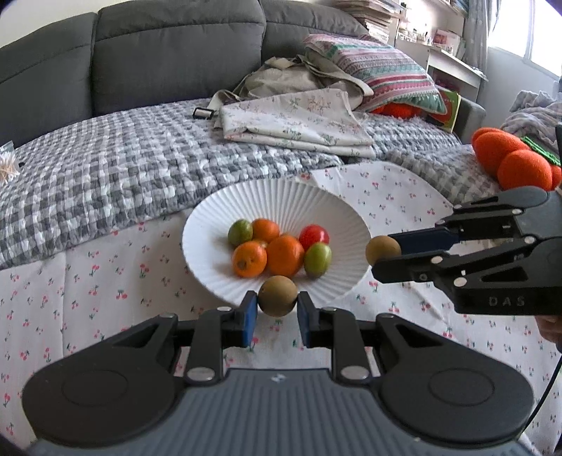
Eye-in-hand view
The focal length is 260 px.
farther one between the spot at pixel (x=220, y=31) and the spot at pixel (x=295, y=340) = spot at pixel (x=220, y=31)
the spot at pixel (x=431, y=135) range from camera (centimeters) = 62.9
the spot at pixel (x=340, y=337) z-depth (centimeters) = 8.2
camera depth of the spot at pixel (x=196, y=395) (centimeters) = 5.3
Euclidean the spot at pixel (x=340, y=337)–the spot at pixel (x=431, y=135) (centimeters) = 76.6
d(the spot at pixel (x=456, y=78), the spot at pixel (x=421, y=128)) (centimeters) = 137.6
